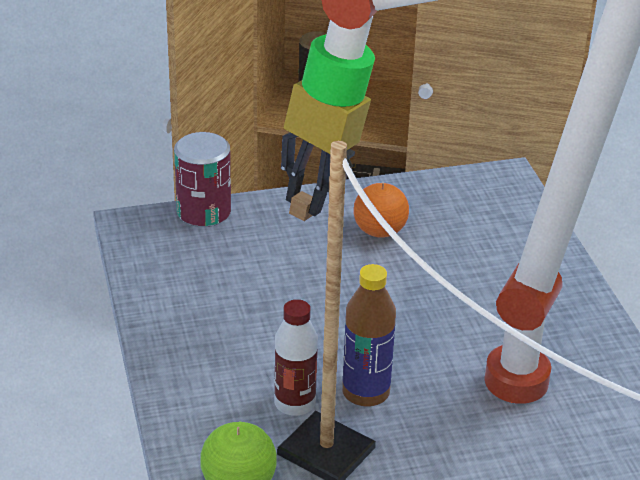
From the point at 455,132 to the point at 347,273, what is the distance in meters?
0.94

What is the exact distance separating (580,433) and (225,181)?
1.911ft

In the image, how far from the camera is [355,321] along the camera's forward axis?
1.58 meters

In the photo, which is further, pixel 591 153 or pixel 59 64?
pixel 59 64

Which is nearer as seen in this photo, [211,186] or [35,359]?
[211,186]

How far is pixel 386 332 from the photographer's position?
1.59 meters

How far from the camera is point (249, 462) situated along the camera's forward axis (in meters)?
1.49

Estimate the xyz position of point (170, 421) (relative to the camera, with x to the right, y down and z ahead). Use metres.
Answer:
(-0.171, 0.207, 1.624)

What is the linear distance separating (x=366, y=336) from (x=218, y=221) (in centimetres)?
40.3

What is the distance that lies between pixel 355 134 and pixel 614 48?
0.35 metres

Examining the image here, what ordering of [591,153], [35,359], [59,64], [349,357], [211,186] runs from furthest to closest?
1. [59,64]
2. [35,359]
3. [211,186]
4. [349,357]
5. [591,153]

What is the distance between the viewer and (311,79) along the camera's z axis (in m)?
1.56

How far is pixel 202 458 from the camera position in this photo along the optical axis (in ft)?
4.96

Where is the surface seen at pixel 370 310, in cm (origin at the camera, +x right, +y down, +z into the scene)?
(5.6, 7.8, 157.4)

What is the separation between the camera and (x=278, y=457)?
158.4 centimetres

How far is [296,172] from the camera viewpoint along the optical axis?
65.35 inches

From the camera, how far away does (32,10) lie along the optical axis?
388.4 cm

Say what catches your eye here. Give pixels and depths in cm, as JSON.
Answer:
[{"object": "bottle", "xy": [369, 340], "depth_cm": 159.1}]
